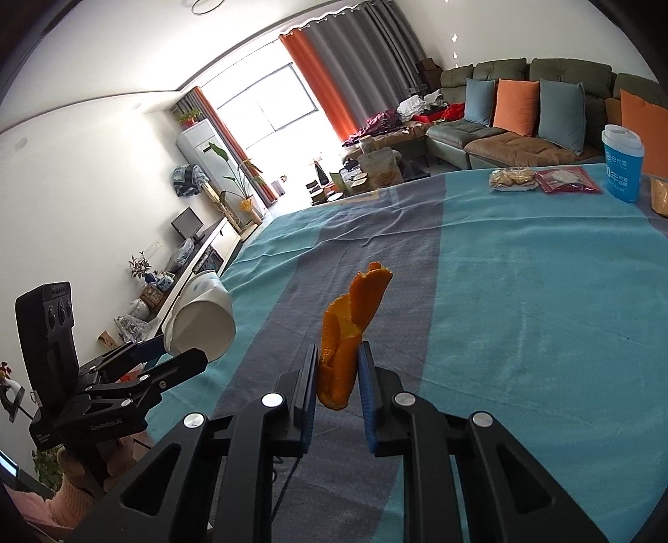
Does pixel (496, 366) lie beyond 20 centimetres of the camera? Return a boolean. false
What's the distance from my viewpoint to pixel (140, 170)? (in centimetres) 206.5 centimetres
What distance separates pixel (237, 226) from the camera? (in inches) 124.3 inches
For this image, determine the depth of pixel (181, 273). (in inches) 78.8 inches
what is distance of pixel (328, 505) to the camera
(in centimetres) 11.1 centimetres
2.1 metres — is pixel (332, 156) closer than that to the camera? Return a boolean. false
